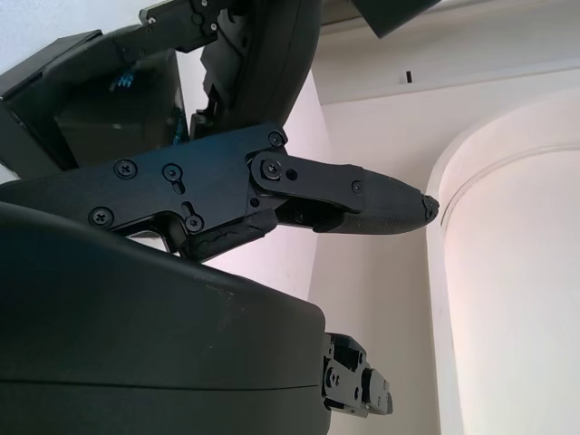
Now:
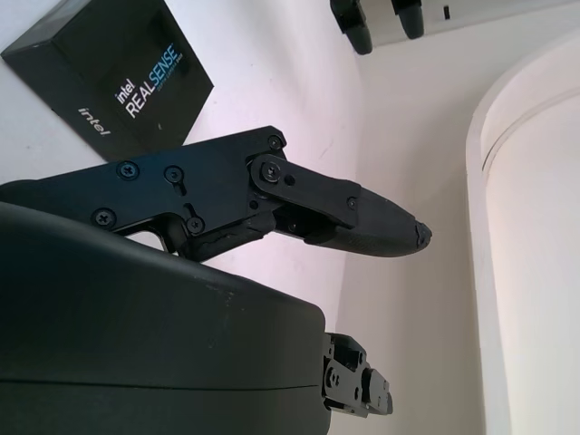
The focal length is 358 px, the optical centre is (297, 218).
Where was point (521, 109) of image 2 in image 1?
[475, 168]
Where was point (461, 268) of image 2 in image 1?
[421, 318]
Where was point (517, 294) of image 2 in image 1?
[474, 346]
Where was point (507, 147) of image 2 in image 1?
[463, 202]
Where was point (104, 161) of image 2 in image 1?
hidden
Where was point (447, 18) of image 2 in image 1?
[409, 82]
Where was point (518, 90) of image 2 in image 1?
[471, 151]
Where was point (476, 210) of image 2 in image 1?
[434, 262]
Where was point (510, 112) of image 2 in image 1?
[465, 170]
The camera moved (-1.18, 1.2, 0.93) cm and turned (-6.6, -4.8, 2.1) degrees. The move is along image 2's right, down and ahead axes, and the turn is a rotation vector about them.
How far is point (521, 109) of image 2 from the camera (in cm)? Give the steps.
Match in image 1: (475, 168)
Lens distortion: small
Corrected for the turn = (475, 168) rotated by (6.6, 4.8, -2.1) degrees = (516, 114)
Disparity in x = 516 - 521 = -5 px, too small to triangulate
Estimated depth ≈ 94.5 cm
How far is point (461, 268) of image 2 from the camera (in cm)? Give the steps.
Match in image 1: (421, 318)
Lens distortion: small
Corrected for the turn = (421, 318) rotated by (6.6, 4.8, -2.1) degrees = (455, 272)
Disparity in x = 455 - 461 = -6 px, too small to triangulate
Estimated depth ≈ 88.5 cm
